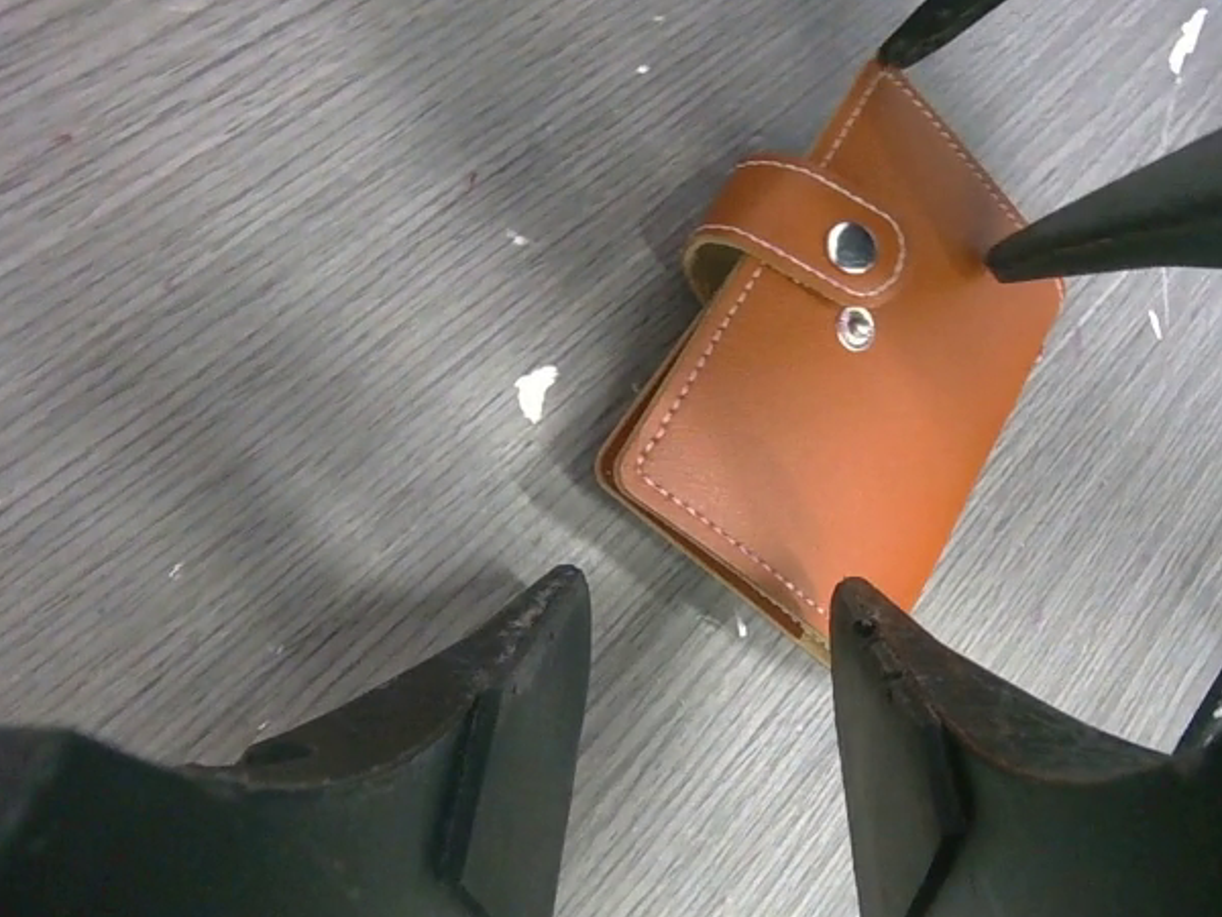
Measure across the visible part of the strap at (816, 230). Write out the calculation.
Real size ≈ 3.9 cm
Edges: (700, 227), (903, 233)
Size in the image = sqrt((903 - 700)^2 + (233 - 227)^2) = 203 px
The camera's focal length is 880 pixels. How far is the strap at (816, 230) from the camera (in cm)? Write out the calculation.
Depth = focal length * real size / size in the image = 880 * 3.9 / 203 = 16.9 cm
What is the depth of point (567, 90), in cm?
16.2
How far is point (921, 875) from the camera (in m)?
0.08
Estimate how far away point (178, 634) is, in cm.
13.0
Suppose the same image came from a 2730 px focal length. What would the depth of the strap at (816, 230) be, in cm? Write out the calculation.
Depth = focal length * real size / size in the image = 2730 * 3.9 / 203 = 52.4 cm
